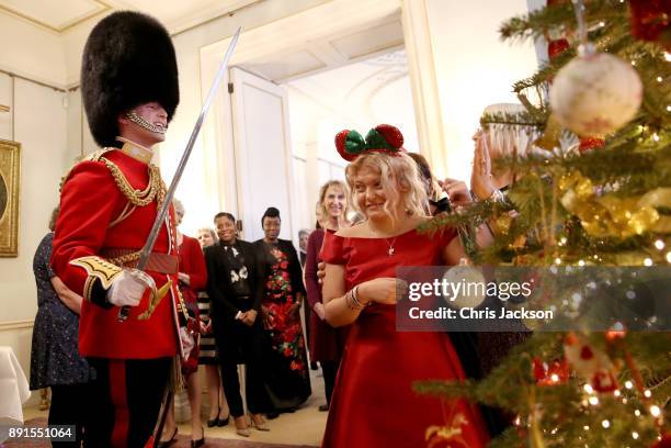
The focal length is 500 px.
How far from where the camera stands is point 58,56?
518 cm

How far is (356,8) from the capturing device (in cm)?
372

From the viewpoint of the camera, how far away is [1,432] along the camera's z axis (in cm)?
204

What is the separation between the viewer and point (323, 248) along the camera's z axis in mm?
1529

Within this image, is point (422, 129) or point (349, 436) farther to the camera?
point (422, 129)

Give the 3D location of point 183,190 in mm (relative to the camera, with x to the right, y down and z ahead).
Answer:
(-1313, -289, 4352)

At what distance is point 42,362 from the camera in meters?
3.07

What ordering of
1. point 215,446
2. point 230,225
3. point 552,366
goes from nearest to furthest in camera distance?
point 552,366 < point 215,446 < point 230,225

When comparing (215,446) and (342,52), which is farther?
(342,52)

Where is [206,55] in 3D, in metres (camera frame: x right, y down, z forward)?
(-1.11, -1.45, 4.35)

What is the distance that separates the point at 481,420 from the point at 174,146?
377cm

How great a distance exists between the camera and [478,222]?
92 centimetres

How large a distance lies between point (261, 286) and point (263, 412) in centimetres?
90

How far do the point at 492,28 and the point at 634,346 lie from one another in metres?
3.04

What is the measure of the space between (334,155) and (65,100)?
489cm

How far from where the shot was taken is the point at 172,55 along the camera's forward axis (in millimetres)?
1910

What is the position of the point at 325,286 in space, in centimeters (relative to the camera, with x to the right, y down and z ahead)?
(-3, 19, 151)

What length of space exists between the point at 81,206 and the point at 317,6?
314 centimetres

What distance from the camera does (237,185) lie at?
423 centimetres

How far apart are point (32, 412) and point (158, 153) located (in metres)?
2.53

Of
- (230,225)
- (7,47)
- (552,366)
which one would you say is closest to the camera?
(552,366)

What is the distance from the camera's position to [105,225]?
1315mm

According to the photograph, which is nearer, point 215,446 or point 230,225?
point 215,446
